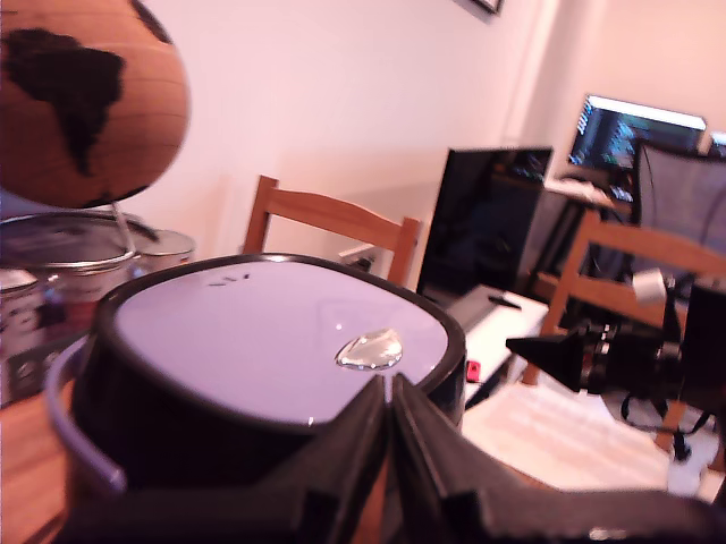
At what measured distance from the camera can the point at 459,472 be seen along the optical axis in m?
0.083

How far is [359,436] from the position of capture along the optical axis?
97 mm

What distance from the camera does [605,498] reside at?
0.182 ft

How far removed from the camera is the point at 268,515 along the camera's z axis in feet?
0.180

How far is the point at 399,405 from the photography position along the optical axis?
11.2cm

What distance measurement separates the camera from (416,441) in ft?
0.311

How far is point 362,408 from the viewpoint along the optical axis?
109 mm

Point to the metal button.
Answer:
[370, 350]

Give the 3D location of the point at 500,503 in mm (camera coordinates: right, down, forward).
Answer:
(14, 25, 56)

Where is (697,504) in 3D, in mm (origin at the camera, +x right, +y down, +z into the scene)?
(35, 25, 54)

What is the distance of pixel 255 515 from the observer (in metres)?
0.055
